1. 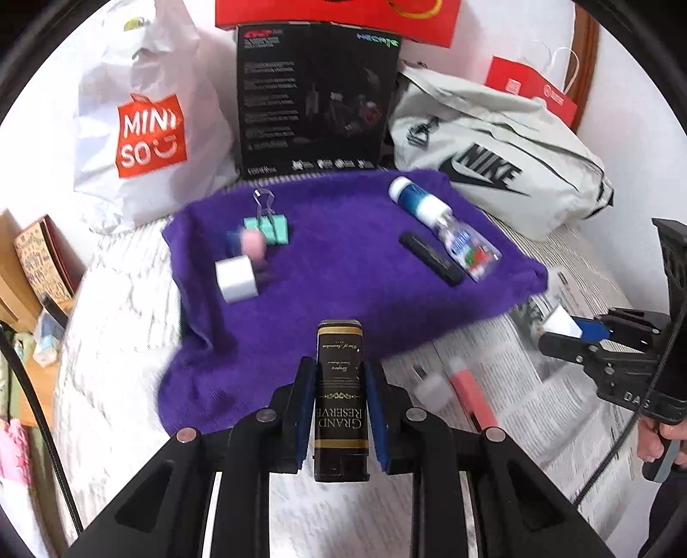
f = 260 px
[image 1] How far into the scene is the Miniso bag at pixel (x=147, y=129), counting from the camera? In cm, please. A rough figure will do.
The Miniso bag at pixel (x=147, y=129) sits about 17cm away.

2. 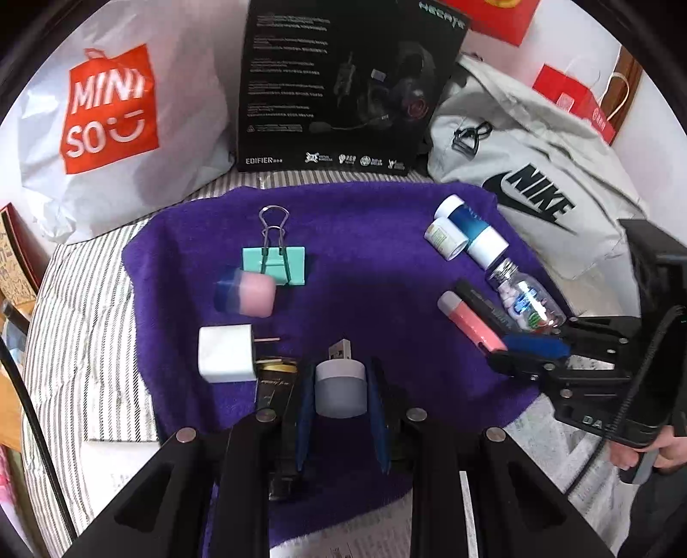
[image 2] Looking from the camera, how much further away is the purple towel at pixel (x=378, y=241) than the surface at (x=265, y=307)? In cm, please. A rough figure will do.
7cm.

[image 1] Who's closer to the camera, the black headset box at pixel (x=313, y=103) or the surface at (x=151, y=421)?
Closer: the surface at (x=151, y=421)

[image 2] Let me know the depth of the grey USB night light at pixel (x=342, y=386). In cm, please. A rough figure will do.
11cm from the camera.

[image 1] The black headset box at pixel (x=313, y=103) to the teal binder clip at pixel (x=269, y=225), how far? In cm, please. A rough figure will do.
I'd say 19cm.

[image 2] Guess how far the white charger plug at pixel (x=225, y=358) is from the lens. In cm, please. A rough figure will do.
I'd say 12cm.

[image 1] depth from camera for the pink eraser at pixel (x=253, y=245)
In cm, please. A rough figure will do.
The depth is 22cm.

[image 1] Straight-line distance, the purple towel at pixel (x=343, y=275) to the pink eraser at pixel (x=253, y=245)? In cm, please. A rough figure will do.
That's roughly 9cm.

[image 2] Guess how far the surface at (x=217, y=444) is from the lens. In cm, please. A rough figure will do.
That's 7cm.

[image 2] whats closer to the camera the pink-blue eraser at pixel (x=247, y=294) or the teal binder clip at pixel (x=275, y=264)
The nearer one is the pink-blue eraser.

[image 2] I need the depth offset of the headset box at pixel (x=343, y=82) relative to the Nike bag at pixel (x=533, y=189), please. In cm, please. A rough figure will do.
I'd say -5cm.

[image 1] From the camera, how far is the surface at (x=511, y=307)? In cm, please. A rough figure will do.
24cm.

